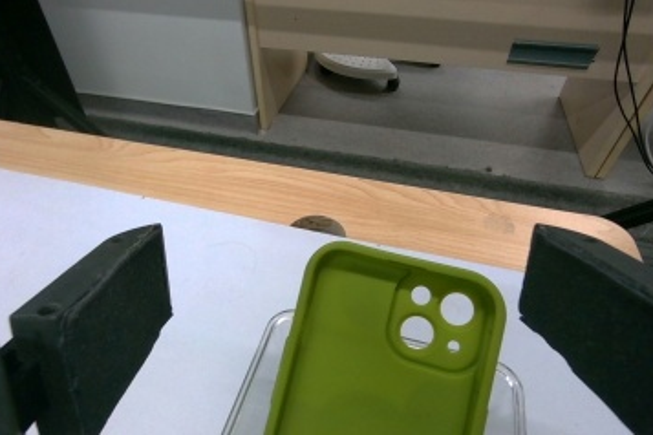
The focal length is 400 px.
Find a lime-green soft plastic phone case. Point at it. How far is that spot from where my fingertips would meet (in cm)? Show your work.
Where the fingertips would meet: at (339, 238), depth ≈ 11.2 cm
Lime-green soft plastic phone case: at (370, 382), depth ≈ 15.4 cm
Ahead = object depth - fingertip depth = 15.4 - 11.2 = 4.2 cm
Right of the fingertips ≈ 1.5 cm
Down from the fingertips ≈ 5.9 cm
Total distance = √(ahead² + right² + down²) = √(4.2² + 1.5² + 5.9²) = 7.4 cm
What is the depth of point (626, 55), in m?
1.023
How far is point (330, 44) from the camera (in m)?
1.270
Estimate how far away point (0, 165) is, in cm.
41.3
